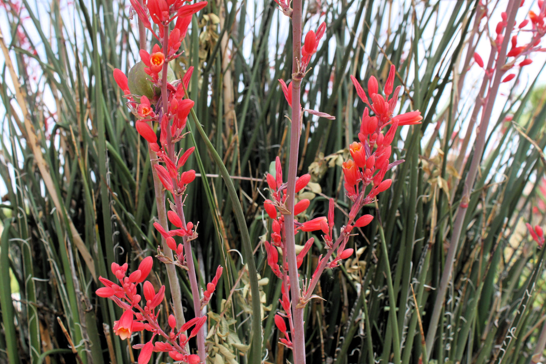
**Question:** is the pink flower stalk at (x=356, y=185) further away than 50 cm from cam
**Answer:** no

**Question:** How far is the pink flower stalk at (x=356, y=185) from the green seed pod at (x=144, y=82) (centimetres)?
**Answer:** Somewhere around 16.8 cm.

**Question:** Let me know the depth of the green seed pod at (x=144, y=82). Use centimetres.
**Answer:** Its depth is about 35.3 cm.

